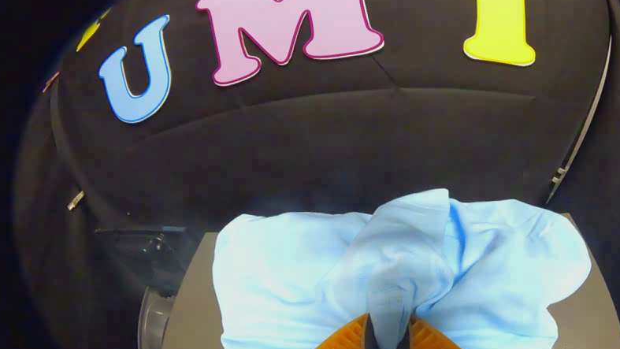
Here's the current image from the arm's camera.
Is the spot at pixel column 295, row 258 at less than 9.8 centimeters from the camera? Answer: No.
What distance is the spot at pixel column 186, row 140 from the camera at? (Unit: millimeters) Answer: 616
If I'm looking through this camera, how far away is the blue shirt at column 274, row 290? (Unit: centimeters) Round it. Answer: 17
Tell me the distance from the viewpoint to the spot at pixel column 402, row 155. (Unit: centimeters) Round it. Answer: 54
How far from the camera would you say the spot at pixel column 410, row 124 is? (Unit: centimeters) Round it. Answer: 49
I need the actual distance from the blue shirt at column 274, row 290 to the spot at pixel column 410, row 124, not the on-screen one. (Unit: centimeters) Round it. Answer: 45
